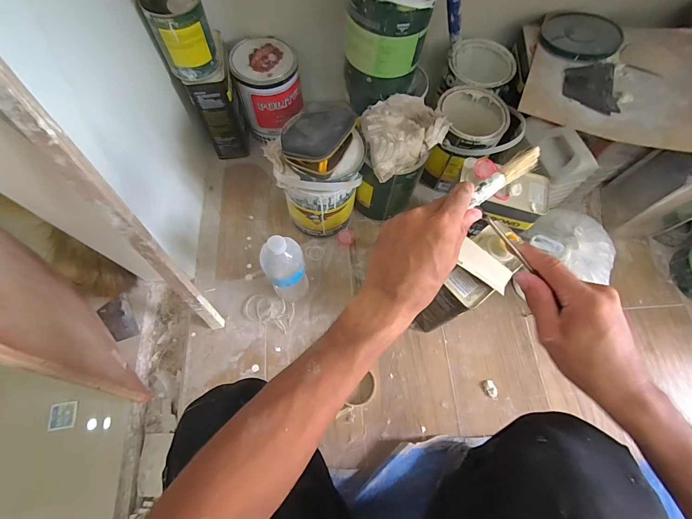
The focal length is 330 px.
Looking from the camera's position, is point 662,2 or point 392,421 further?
point 662,2

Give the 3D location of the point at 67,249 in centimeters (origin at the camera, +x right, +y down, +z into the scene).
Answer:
(-65.6, -2.5, 77.9)

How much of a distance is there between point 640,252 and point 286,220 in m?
0.920

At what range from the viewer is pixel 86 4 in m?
0.459

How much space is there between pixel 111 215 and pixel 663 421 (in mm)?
602

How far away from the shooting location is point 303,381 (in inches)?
10.76

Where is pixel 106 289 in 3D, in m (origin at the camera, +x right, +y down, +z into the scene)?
(-0.559, 0.070, 0.772)

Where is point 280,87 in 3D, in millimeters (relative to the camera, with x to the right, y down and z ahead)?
(-155, -408, 785)

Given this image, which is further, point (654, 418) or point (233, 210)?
point (233, 210)

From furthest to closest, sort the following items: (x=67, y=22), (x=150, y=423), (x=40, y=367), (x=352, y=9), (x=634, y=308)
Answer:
(x=634, y=308) → (x=150, y=423) → (x=352, y=9) → (x=67, y=22) → (x=40, y=367)

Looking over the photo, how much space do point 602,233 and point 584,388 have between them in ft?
2.071

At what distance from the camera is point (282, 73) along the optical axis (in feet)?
2.557

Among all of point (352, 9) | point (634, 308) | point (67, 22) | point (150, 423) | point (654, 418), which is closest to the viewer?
point (654, 418)

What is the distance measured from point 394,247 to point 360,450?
53.1 centimetres

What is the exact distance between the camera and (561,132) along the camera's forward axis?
0.688 meters

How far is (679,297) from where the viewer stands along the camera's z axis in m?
0.822

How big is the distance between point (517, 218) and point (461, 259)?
17.1 centimetres

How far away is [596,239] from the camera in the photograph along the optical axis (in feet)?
2.426

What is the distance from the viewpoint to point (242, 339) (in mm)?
734

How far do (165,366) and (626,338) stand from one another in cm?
81.6

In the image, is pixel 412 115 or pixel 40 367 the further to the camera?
pixel 412 115

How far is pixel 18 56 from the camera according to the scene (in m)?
0.359

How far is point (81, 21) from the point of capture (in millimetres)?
449
